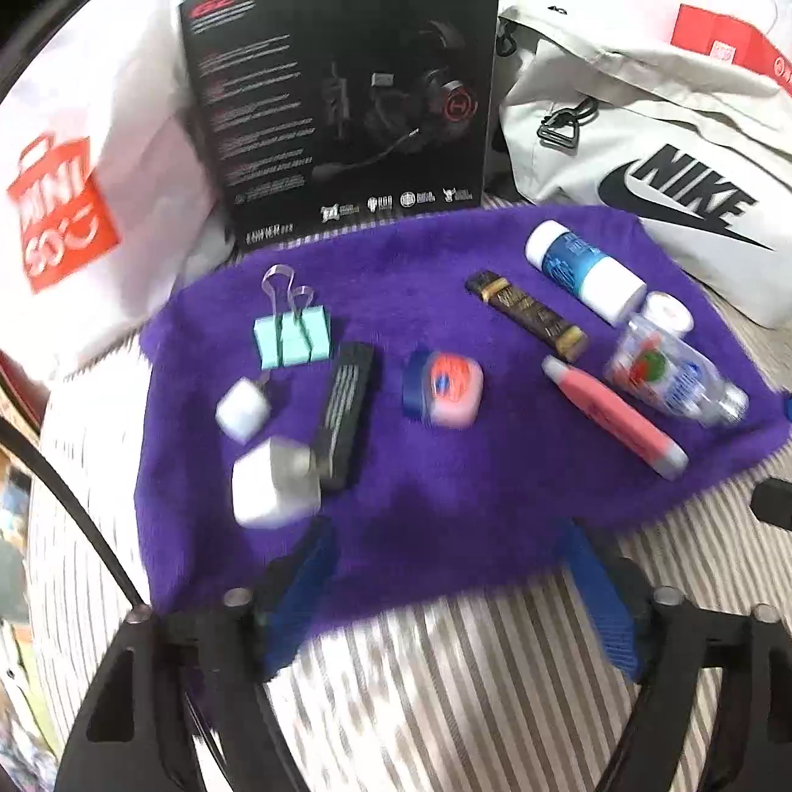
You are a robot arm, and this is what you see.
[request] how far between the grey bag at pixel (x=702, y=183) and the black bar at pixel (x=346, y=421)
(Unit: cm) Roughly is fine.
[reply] roughly 29 cm
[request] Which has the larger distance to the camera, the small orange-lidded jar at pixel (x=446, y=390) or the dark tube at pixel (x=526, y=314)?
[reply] The dark tube is the farther one.
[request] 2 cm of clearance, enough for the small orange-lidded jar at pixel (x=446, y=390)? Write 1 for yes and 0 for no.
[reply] 0
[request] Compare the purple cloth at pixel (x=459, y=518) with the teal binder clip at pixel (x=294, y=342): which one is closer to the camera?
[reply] The purple cloth.
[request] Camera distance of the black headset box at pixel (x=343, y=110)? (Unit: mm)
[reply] I'd say 180 mm.
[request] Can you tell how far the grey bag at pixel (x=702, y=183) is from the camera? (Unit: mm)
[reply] Around 184 mm.
